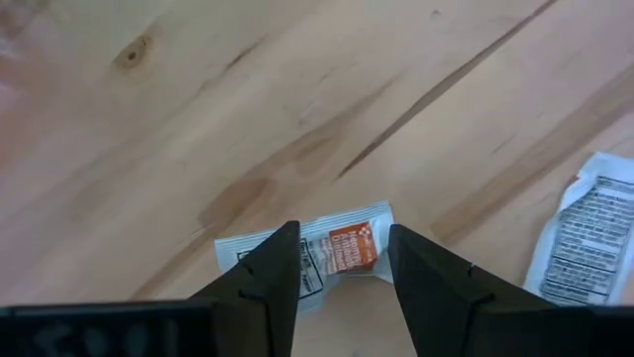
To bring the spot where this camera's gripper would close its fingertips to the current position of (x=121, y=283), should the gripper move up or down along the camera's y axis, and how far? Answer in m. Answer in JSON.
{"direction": "down", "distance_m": 0.020}

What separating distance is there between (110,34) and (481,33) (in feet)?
0.438

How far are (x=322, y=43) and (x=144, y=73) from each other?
0.067 m

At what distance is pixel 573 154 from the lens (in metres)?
0.106

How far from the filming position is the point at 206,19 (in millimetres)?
115

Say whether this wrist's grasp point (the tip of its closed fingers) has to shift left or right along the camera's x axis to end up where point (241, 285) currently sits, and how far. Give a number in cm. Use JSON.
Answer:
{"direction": "left", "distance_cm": 2.6}

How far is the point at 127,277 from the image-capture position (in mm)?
123

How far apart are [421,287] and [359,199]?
0.131 feet

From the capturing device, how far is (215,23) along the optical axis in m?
0.115

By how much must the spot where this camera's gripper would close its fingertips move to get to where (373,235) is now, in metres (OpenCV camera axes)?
(0.009, 0.000, 0.003)

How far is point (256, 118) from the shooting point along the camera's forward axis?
0.379 feet

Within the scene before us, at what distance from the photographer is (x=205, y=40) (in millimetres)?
115

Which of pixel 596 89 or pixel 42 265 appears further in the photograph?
pixel 42 265

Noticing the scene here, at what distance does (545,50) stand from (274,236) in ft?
0.352

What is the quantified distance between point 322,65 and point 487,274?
8.2cm

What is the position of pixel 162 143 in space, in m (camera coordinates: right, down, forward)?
(-0.058, -0.014, 0.119)

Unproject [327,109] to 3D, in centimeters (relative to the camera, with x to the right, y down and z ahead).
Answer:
(0.3, -2.5, 11.3)

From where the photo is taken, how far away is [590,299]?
0.107 m

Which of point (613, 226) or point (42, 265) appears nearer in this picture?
point (613, 226)

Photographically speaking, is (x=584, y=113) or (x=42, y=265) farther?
(x=42, y=265)

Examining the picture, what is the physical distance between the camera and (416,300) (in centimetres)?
8.4

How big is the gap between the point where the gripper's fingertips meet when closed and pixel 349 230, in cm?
0.4

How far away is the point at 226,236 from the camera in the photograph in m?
0.119

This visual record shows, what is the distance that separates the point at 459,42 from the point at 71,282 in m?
0.170

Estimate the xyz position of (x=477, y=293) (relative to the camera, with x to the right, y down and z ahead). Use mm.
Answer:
(31, 22, 62)
